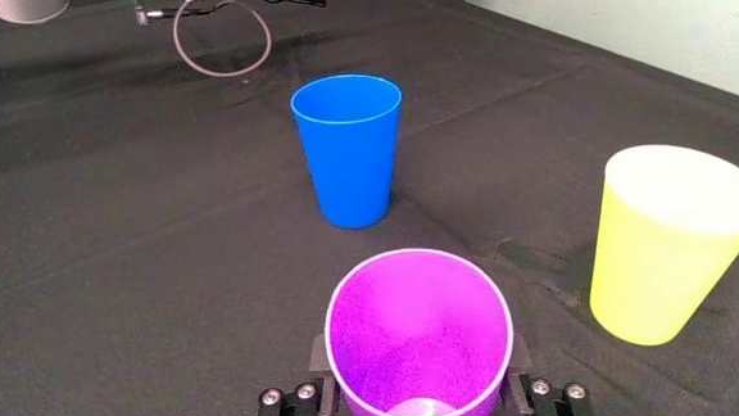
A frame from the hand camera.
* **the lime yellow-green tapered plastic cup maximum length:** 9.2 cm.
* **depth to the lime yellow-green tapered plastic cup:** 19.0 cm.
